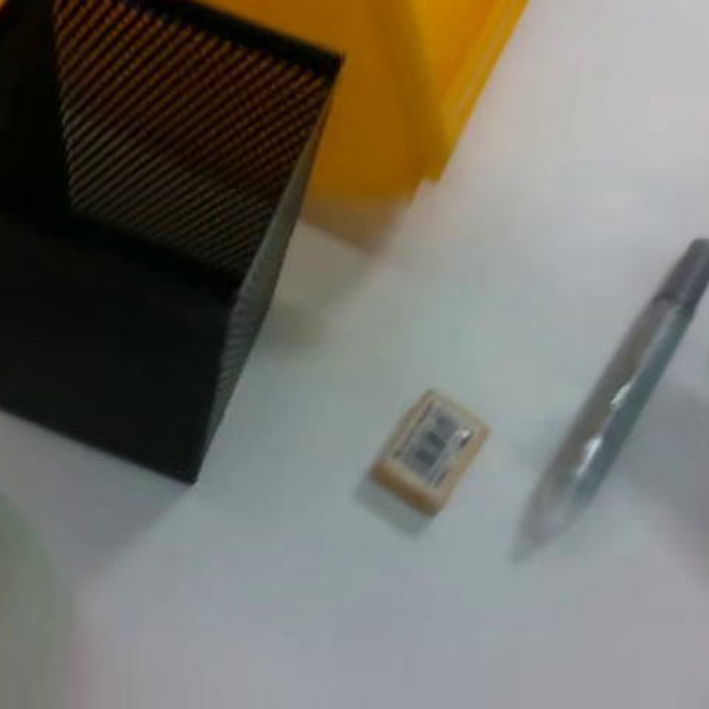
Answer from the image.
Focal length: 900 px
Tip to tip, the beige eraser at (440, 436) measures about 34 mm.
From the image, the width of the beige eraser at (440, 436) is estimated at 23 mm.
Along the camera's viewing axis, the beige eraser at (440, 436) is 269 mm out.
The z-distance from the camera to the pen holder at (99, 177) is 268 mm.
